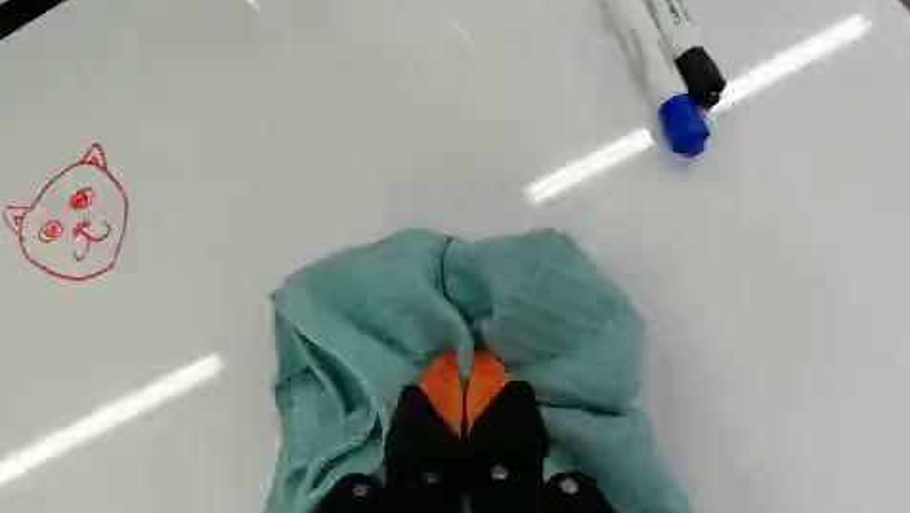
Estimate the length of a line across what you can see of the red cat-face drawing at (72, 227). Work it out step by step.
Actual size ~ 7.2 cm
Endpoints: (29, 259), (124, 189)
Size in pixels = sqrt((124 - 29)**2 + (259 - 189)**2) = 118 px
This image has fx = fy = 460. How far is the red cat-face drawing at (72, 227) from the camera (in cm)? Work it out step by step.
Distance = focal length * actual size / size in pixels = 460 * 7.2 / 118 = 28.1 cm
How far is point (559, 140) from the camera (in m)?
0.247
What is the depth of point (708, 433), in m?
0.201
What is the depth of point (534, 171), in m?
0.245
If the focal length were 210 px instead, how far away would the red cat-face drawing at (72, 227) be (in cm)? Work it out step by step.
Distance = focal length * actual size / size in pixels = 210 * 7.2 / 118 = 12.8 cm
